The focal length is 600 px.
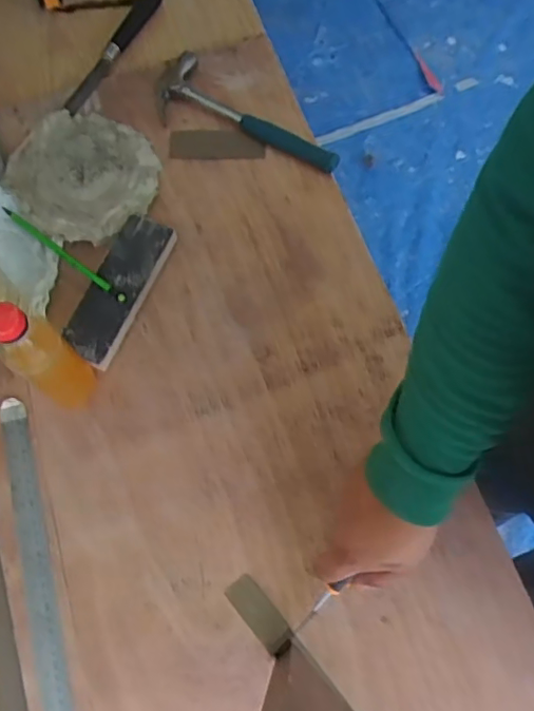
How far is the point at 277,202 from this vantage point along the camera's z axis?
2.379 ft

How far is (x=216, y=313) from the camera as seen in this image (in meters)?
0.645

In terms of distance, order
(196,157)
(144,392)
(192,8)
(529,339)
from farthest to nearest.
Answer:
(192,8) > (196,157) > (144,392) > (529,339)

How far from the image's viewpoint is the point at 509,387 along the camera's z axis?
1.305 feet

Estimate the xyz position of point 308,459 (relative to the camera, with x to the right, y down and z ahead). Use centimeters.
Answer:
(4.1, 10.4, 60.5)

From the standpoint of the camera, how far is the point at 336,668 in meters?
0.546

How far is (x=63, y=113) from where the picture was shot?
748 millimetres

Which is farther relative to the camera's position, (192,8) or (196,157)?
(192,8)

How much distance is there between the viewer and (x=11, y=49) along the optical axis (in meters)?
0.808

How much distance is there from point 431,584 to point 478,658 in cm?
7.2

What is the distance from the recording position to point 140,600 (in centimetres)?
56.4

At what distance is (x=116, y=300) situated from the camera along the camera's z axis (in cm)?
65.0

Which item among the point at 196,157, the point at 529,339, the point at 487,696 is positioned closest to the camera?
the point at 529,339

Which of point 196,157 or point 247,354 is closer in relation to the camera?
point 247,354

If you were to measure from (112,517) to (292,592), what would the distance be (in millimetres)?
187

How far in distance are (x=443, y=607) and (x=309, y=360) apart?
0.875 feet

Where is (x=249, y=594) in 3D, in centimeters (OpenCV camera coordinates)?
(-1.7, 22.4, 56.5)

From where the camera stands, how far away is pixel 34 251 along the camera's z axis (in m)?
0.677

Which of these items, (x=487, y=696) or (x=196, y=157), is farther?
(x=196, y=157)

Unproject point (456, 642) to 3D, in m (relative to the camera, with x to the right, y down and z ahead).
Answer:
(0.170, 0.259, 0.551)

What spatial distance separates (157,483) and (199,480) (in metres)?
0.042

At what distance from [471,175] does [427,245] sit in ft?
0.778

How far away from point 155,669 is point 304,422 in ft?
0.886
